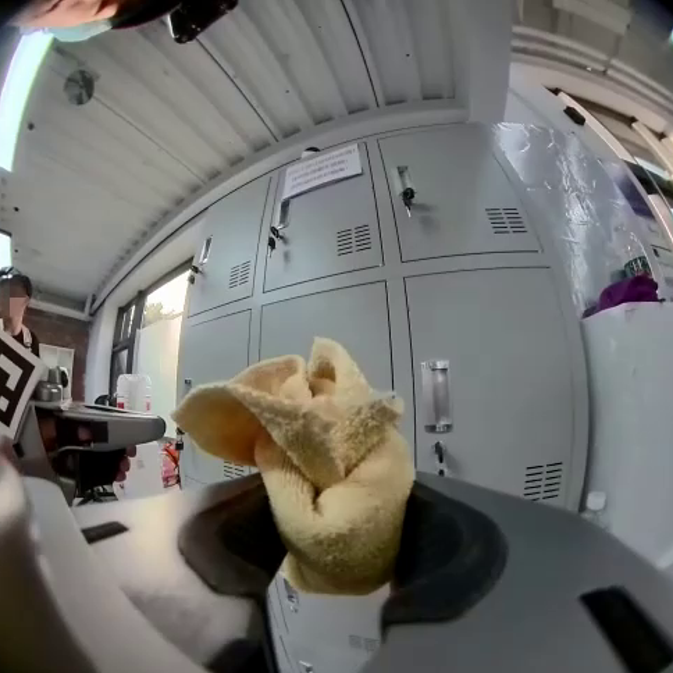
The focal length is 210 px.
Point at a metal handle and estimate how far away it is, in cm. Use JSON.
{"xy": [434, 370], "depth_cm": 30.2}
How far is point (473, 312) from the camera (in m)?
0.292
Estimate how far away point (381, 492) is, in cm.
6.0
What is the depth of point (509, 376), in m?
0.264
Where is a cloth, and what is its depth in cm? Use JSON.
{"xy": [326, 447], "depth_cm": 6.5}
